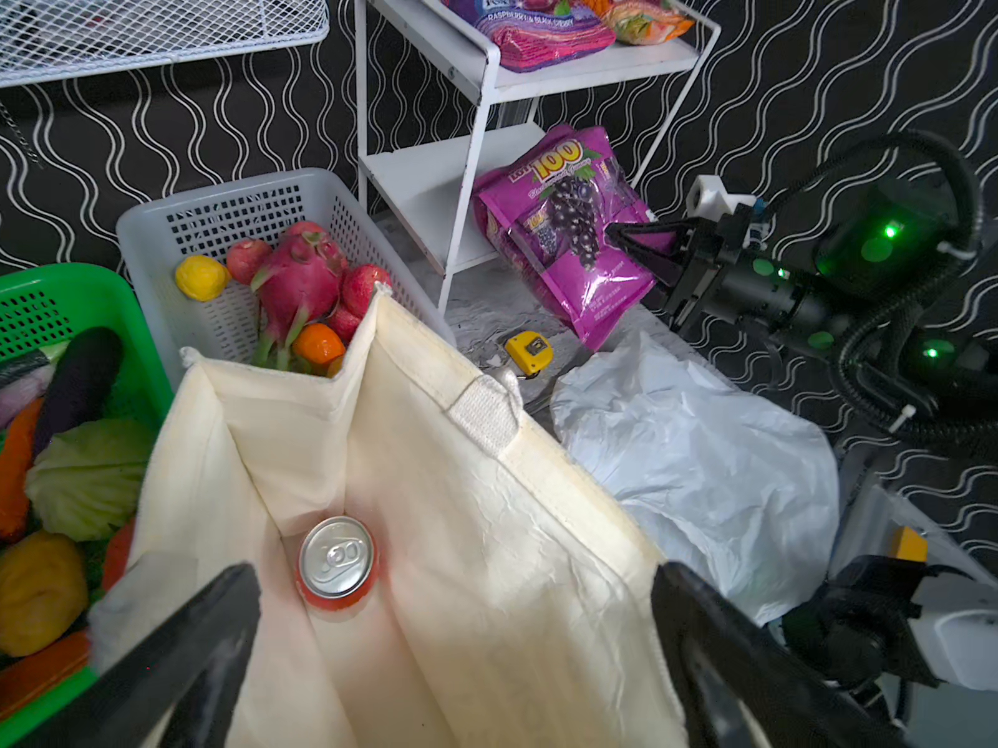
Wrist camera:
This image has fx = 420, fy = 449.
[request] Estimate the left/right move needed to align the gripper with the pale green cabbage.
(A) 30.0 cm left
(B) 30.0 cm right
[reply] A
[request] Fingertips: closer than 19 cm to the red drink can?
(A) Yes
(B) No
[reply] B
